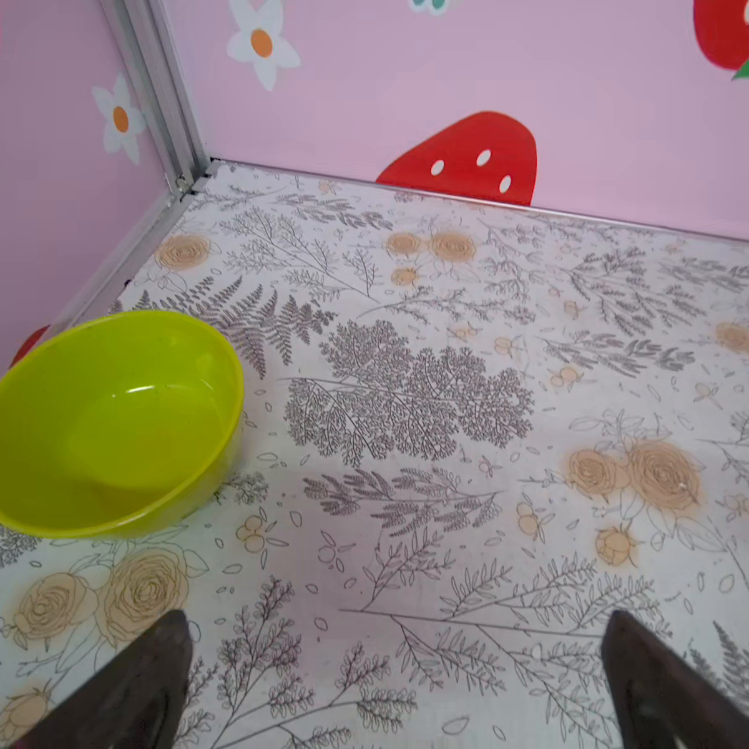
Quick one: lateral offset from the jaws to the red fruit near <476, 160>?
8.0 cm to the right
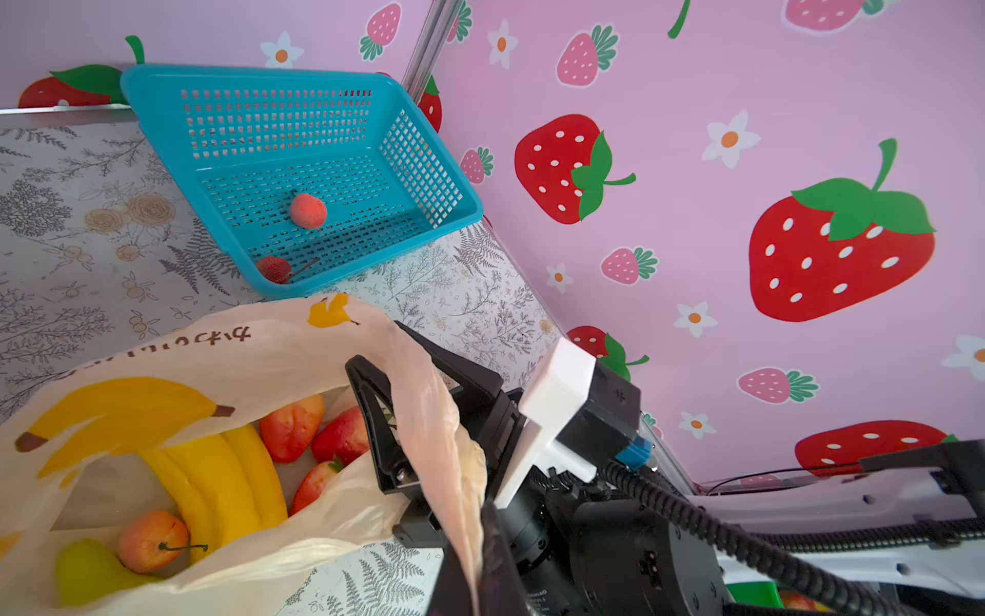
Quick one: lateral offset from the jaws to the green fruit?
27.9 cm to the left
